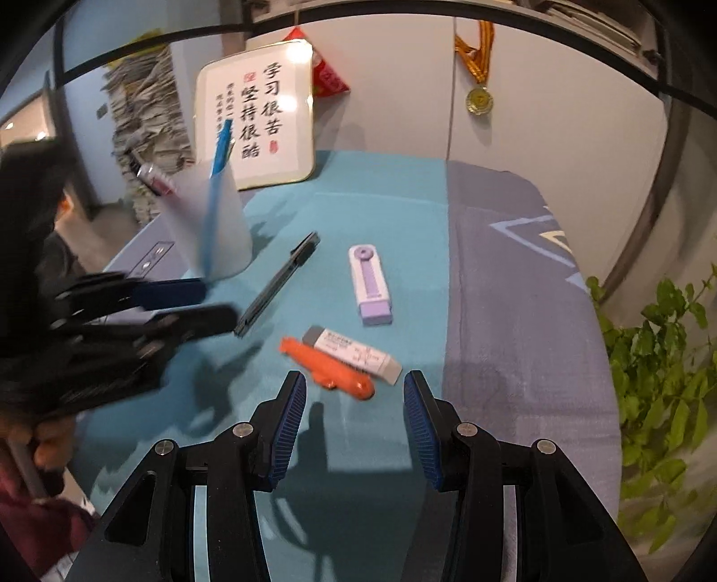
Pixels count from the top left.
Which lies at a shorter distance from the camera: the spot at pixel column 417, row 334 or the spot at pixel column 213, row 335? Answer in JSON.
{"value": "spot at pixel column 213, row 335"}
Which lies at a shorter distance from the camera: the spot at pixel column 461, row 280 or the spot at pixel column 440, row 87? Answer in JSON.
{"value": "spot at pixel column 461, row 280"}
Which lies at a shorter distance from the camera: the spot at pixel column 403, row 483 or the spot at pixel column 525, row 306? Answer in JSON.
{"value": "spot at pixel column 403, row 483"}
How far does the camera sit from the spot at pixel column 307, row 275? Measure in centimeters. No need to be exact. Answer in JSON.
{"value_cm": 23}
